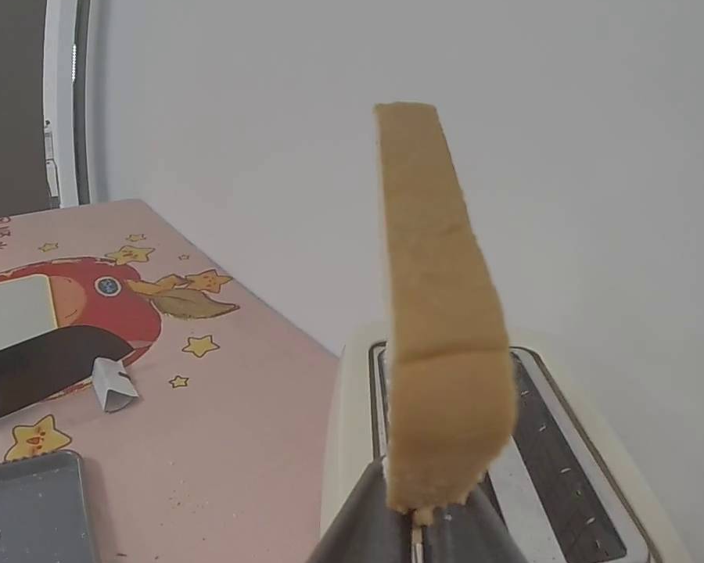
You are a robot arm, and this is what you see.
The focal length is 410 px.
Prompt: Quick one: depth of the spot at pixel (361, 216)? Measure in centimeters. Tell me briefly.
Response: About 38.2cm.

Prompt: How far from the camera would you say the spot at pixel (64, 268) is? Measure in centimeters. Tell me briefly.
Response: I'd estimate 59.4cm.

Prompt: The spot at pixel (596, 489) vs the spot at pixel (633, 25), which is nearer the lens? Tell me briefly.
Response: the spot at pixel (596, 489)

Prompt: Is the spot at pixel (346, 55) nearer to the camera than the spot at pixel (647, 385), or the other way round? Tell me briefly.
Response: The spot at pixel (647, 385) is nearer.

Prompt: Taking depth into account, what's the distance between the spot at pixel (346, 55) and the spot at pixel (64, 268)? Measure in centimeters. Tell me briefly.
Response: Close to 54.9cm.

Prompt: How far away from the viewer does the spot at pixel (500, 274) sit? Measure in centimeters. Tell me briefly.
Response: 28.3cm from the camera.

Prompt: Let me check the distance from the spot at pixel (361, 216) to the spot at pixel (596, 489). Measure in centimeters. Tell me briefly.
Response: 30.1cm

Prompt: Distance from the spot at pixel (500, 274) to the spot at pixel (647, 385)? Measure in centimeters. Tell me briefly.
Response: My estimate is 12.8cm.

